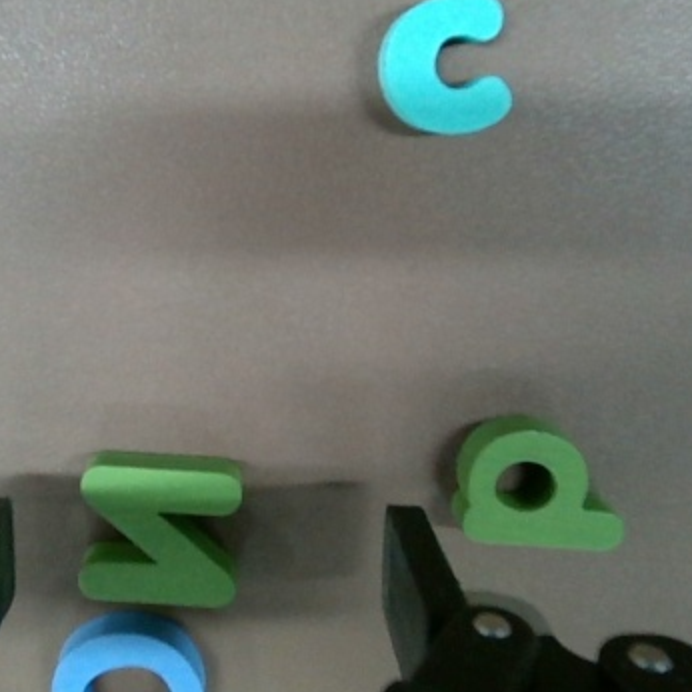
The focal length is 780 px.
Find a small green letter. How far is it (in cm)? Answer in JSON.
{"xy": [553, 511], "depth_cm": 15.3}
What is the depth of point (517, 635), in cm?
10.7
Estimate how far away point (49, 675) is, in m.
0.169
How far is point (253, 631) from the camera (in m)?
0.167
